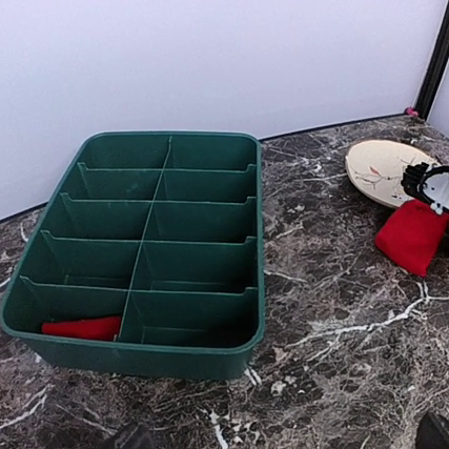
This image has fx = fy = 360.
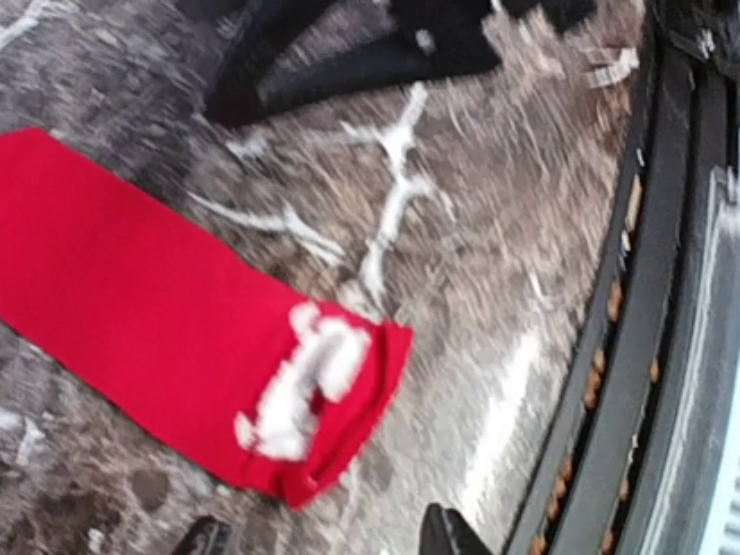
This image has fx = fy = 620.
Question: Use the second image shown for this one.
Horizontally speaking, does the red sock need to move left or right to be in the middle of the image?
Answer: right

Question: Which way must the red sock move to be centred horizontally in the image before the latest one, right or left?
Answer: left

